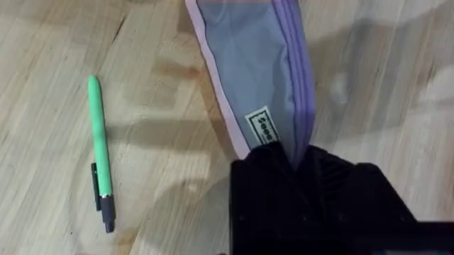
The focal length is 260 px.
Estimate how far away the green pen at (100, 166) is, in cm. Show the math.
Real size ~ 14.4 cm
Endpoints: (90, 77), (108, 232)
Size in the image = sqrt((108 - 90)**2 + (232 - 77)**2) = 156 px
Depth = focal length * real size / size in the image = 260 * 14.4 / 156 = 24.0 cm
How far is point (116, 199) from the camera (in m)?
0.241
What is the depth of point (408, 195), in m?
0.278
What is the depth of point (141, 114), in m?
0.252
